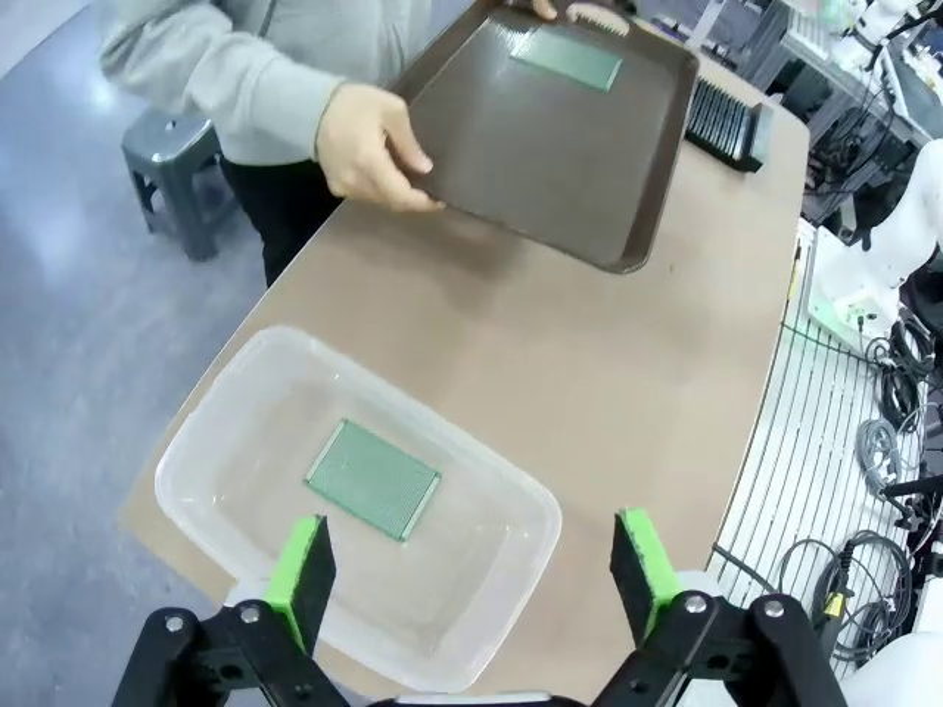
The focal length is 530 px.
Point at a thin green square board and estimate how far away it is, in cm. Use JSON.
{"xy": [380, 485], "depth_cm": 52.0}
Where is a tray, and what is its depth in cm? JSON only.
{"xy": [554, 158], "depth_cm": 49.8}
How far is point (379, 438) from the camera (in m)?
0.536
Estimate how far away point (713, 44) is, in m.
2.412
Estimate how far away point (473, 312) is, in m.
0.607
